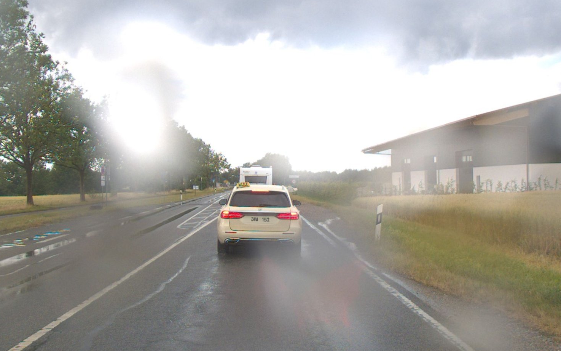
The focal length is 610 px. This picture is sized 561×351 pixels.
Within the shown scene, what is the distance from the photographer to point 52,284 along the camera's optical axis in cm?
942

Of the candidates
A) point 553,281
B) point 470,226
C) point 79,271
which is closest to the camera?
point 553,281

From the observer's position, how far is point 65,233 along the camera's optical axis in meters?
21.0

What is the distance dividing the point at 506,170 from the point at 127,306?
57.6m

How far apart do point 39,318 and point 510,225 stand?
46.7 ft

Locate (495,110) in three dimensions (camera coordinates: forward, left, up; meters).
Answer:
(53.48, -18.54, 5.33)

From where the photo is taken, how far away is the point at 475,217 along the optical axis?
20.7 metres

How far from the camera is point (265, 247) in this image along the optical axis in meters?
12.4

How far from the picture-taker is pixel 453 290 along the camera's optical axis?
8.57 metres

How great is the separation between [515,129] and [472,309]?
54.5 m

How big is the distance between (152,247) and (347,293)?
744cm

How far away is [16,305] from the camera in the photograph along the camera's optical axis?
25.5 feet

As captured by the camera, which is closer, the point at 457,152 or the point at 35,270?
the point at 35,270

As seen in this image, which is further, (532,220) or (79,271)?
(532,220)

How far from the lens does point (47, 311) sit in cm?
740

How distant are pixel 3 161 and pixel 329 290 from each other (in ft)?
137

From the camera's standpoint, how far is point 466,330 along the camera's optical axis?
6.37 m

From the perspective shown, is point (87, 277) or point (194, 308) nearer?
point (194, 308)

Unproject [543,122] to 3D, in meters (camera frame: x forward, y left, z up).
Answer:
(54.65, -23.16, 4.47)

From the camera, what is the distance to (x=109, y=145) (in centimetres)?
6680

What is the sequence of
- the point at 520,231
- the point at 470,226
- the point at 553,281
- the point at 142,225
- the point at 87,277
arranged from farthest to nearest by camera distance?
the point at 142,225 > the point at 470,226 > the point at 520,231 > the point at 87,277 > the point at 553,281

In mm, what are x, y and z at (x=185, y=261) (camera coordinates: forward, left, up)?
(11867, 1837, -1586)

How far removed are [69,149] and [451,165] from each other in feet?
154
